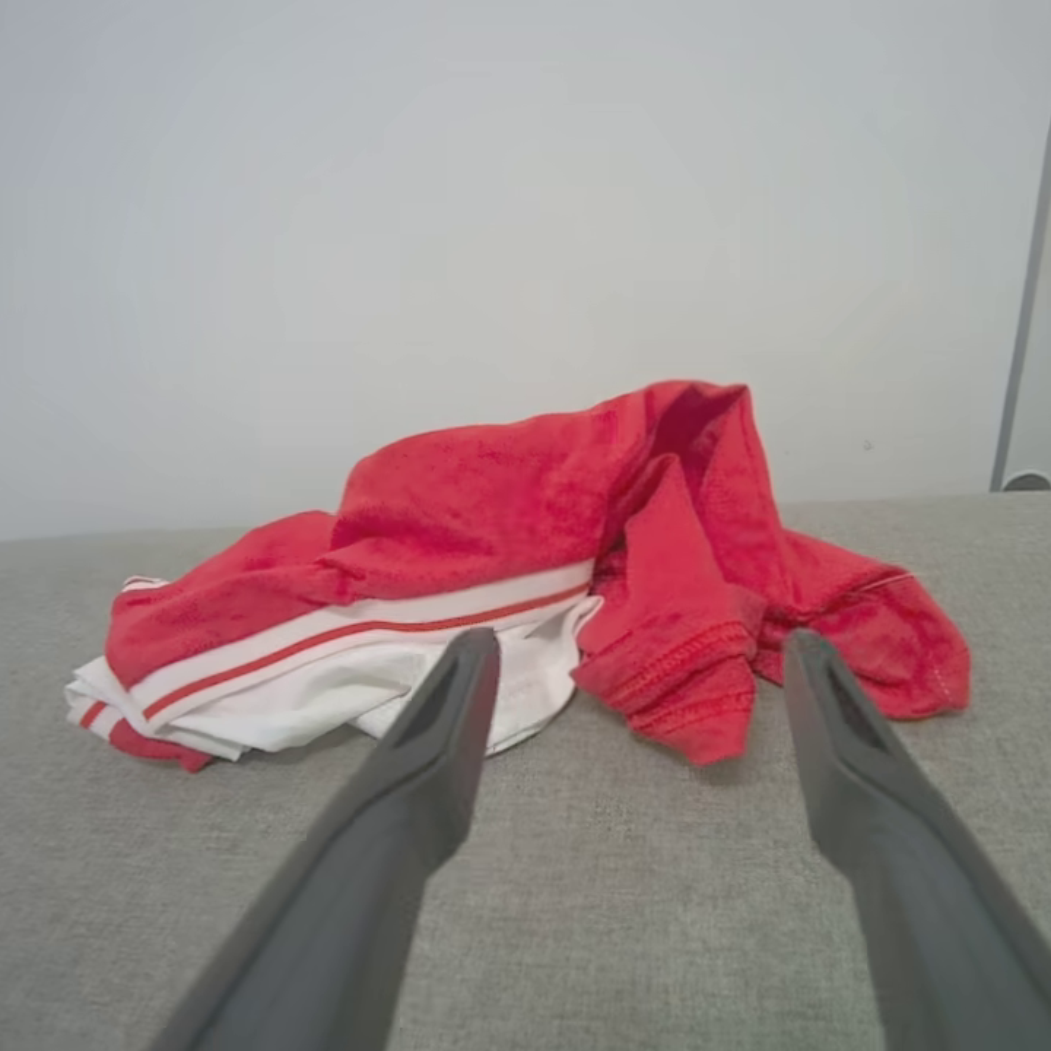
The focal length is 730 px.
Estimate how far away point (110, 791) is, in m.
0.241
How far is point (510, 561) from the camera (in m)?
0.251
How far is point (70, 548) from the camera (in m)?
0.438
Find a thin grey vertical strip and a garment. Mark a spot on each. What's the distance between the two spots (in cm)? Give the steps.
Thin grey vertical strip: pixel (1045, 194), depth ≈ 48.8 cm
Garment: pixel (605, 501), depth ≈ 25.7 cm
Difference in the image plane ≈ 36.6 cm
Depth difference = 48.8 − 25.7 = 23.1 cm
Distance = √(difference in the image plane² + depth difference²) = √(36.6² + 23.1²) = 43.3 cm
